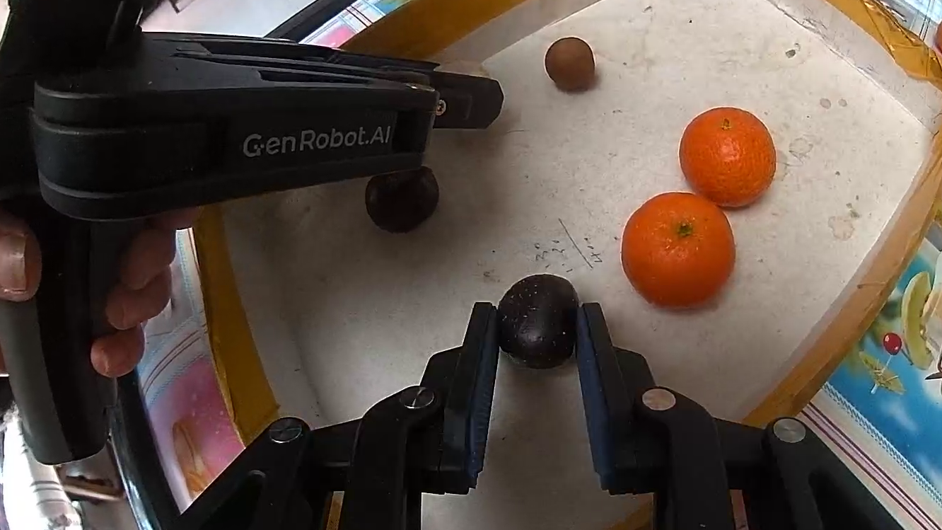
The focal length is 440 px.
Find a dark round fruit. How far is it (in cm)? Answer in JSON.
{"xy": [540, 306], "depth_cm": 11.6}
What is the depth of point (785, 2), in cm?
18.8
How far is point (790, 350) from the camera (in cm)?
11.7
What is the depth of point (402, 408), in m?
0.074
